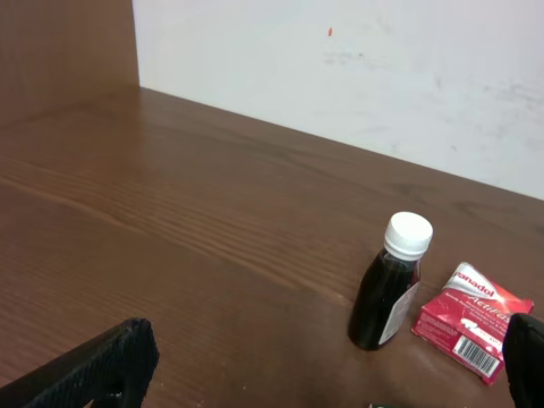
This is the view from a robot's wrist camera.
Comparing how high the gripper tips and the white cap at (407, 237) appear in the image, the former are lower.
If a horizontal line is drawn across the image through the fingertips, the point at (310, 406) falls below it.
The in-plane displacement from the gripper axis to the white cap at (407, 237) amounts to 6 centimetres to the right and 5 centimetres down.
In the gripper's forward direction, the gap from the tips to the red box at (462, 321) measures 15 centimetres.
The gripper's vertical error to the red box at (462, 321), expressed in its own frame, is 14 centimetres down.
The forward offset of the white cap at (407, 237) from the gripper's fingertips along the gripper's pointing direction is 13 centimetres.
